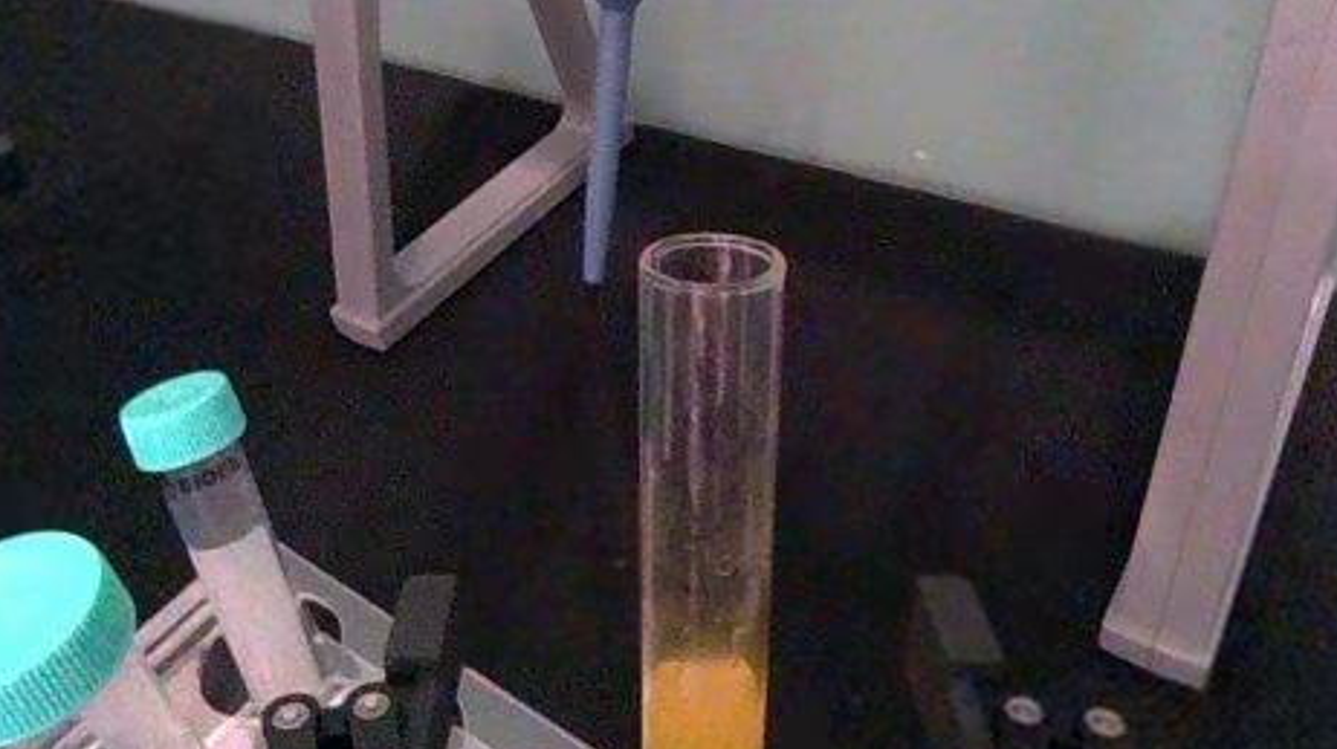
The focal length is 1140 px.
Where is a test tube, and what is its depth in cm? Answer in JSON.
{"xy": [710, 293], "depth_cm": 13.5}
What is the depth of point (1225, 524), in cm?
25.8
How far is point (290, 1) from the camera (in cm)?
64.3
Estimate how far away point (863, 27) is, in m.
0.440
